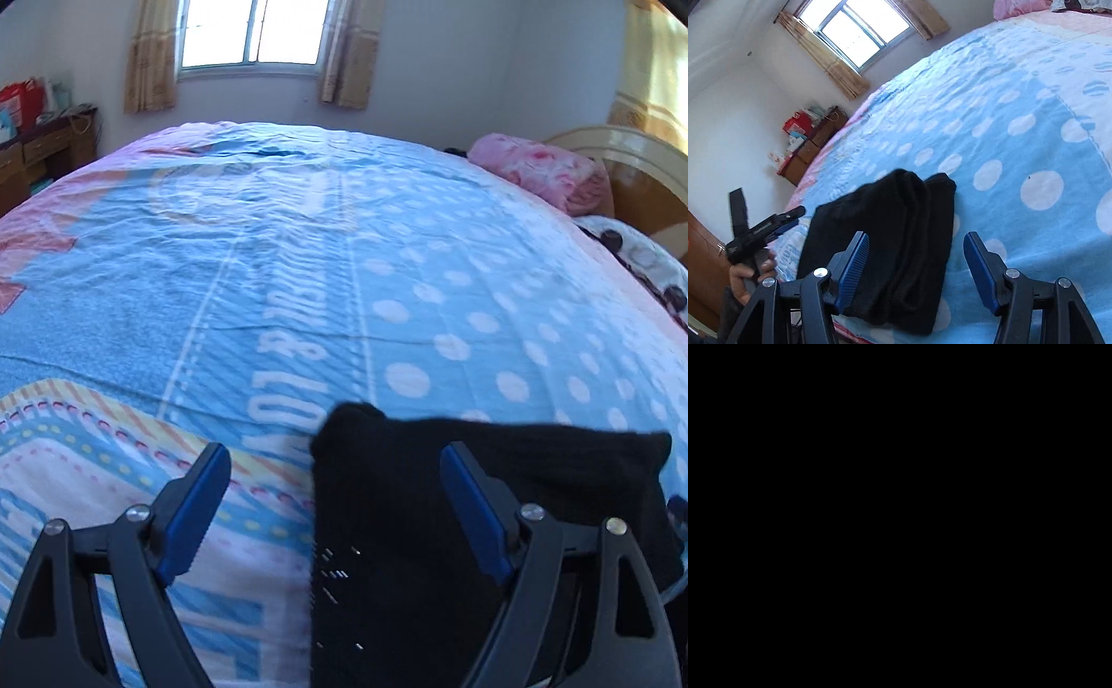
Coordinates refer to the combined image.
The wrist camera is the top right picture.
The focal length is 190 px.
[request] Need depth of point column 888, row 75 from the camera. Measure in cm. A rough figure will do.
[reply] 225 centimetres.
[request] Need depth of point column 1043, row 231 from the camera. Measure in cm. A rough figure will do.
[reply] 8 centimetres.
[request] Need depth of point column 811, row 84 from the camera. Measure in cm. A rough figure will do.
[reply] 250 centimetres.
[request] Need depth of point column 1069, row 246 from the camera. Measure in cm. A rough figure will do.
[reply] 6 centimetres.
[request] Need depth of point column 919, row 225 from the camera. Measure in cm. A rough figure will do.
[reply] 14 centimetres.
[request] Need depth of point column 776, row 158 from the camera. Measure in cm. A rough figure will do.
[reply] 208 centimetres.
